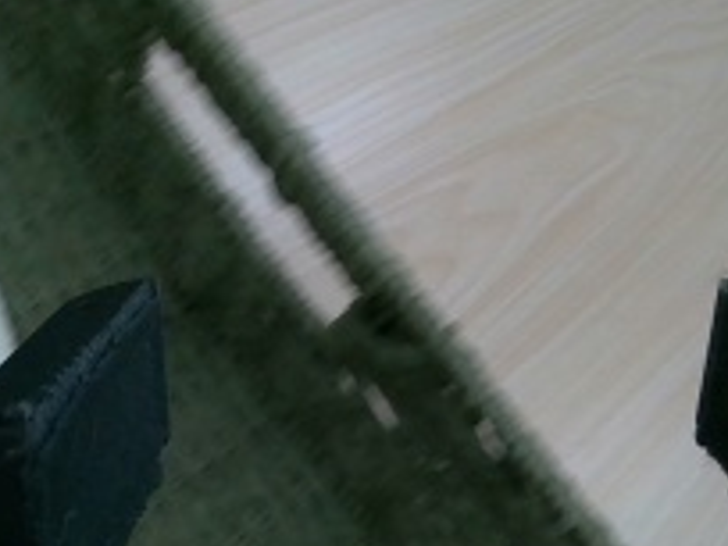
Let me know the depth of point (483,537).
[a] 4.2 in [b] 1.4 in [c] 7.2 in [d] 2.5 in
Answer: [c] 7.2 in
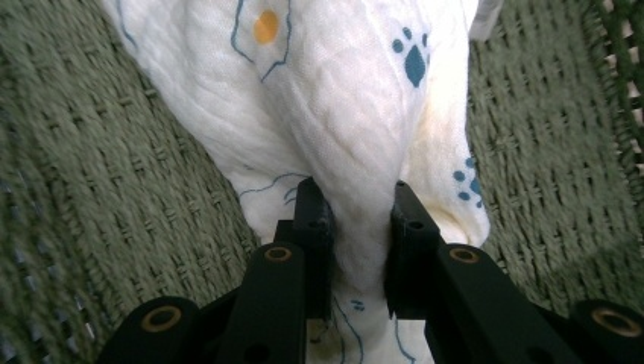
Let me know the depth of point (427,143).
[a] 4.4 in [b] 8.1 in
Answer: [a] 4.4 in
